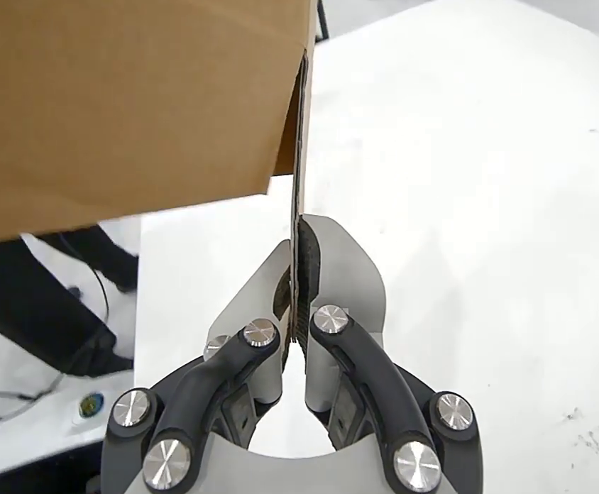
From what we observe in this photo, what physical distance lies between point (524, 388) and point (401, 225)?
0.484 feet

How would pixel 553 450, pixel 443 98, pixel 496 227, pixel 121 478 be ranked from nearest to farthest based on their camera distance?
pixel 121 478 → pixel 553 450 → pixel 496 227 → pixel 443 98

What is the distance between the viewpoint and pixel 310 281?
11.4 cm

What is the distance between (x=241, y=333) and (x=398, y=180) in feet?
0.882

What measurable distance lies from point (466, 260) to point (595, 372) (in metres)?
0.105

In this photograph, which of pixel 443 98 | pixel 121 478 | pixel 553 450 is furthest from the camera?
pixel 443 98

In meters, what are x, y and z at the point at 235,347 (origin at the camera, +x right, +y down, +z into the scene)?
(-0.017, 0.024, 0.083)

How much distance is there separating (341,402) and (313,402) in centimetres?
1.3

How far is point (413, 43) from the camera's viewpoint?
1.471ft

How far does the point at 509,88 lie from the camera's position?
0.350m

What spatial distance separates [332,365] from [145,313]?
27.3 cm

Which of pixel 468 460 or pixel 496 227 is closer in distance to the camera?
pixel 468 460

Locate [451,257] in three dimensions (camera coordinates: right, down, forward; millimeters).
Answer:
(115, 9, 261)

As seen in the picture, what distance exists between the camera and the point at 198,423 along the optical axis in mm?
66

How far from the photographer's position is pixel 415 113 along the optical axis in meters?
0.367

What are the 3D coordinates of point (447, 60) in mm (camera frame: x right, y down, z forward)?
(183, -235, 408)

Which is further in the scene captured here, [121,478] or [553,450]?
[553,450]

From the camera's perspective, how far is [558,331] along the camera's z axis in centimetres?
21.1

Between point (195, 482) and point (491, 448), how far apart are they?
196mm

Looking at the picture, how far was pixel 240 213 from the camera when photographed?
35.2 centimetres

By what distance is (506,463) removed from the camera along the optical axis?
7.16 inches

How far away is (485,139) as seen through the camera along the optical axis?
0.319 metres

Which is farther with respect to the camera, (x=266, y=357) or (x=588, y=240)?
(x=588, y=240)
